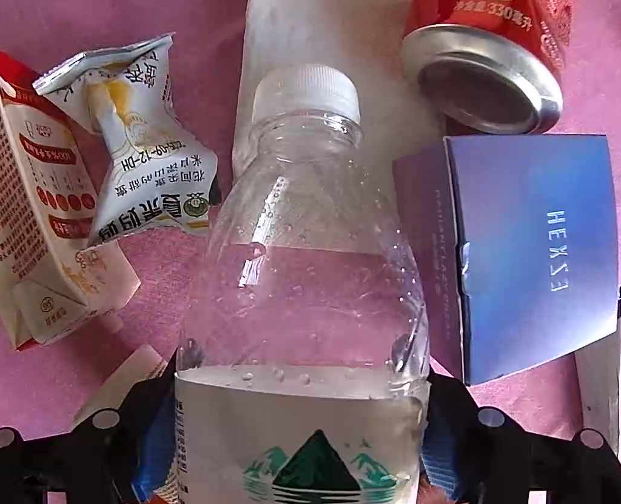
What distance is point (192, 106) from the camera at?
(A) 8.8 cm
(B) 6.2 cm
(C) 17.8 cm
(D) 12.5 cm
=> (D) 12.5 cm
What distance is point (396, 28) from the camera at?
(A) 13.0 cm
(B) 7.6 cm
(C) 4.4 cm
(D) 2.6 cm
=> (A) 13.0 cm
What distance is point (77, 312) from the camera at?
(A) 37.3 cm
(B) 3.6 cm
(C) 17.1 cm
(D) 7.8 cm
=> (D) 7.8 cm
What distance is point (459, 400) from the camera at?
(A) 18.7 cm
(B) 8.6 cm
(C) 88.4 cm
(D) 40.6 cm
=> (B) 8.6 cm
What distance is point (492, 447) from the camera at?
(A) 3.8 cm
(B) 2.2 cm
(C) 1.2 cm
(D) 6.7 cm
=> (D) 6.7 cm
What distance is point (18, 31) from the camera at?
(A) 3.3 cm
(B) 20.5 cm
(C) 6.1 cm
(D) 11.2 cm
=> (D) 11.2 cm
